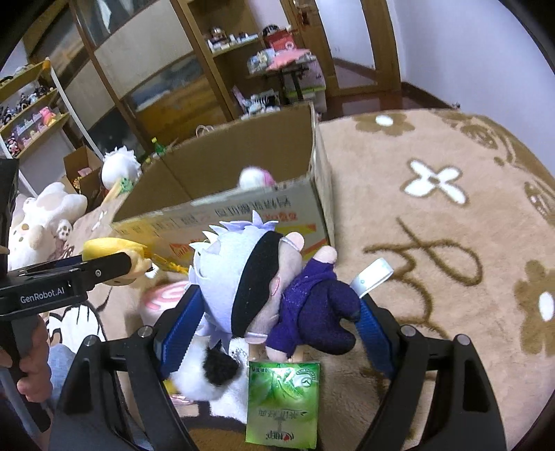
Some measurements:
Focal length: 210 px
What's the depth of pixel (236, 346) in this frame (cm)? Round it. Roughly 18 centimetres
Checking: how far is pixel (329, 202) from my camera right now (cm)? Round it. Roughly 19 centimetres
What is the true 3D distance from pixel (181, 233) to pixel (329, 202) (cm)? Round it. Roughly 14 centimetres
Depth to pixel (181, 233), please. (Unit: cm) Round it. Roughly 18 centimetres
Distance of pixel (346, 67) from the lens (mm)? Roughly 1434 millimetres
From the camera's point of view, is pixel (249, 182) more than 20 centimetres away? Nope
